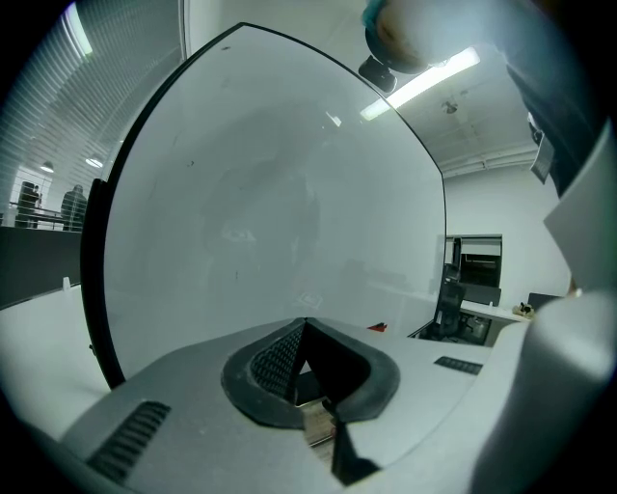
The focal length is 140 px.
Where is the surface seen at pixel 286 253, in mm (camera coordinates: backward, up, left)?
(-197, -9, 29)

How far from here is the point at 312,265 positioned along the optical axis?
21.7 cm

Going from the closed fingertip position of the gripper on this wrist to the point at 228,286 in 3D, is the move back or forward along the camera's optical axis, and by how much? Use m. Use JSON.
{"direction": "forward", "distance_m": 0.051}

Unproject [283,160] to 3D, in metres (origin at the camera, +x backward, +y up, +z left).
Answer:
(-0.190, 0.123, 0.034)

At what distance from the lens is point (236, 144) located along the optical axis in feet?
0.518

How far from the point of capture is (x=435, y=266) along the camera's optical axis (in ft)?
1.662

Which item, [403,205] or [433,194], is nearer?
[403,205]

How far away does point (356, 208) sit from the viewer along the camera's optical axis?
258mm

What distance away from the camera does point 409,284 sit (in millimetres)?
378

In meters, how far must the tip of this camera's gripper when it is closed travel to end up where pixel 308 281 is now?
0.105

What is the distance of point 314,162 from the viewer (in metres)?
0.214

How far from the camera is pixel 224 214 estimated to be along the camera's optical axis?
157mm

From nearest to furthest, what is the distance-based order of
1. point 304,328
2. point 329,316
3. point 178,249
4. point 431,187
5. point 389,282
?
point 304,328 < point 178,249 < point 329,316 < point 389,282 < point 431,187

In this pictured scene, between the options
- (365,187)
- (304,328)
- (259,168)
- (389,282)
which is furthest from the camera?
(389,282)

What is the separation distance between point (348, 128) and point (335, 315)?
1.219 feet

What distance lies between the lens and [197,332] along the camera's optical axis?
0.139 meters

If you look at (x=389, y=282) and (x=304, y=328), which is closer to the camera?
(x=304, y=328)

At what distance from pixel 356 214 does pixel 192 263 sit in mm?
263

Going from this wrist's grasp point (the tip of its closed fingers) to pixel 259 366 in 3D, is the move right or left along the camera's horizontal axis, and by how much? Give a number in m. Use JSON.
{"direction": "left", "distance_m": 0.031}

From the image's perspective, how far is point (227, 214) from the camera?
159 mm

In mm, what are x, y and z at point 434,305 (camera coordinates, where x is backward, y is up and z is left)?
(-543, -285, -609)

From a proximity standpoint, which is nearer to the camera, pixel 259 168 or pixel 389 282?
pixel 259 168

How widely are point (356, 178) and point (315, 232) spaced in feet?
0.468

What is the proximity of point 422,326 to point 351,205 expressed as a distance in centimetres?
63.7

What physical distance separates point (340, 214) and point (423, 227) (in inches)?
15.24

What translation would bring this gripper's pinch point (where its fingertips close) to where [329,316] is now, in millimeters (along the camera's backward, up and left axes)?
(-126, -69, -29)

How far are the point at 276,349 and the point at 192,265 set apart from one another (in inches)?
5.47
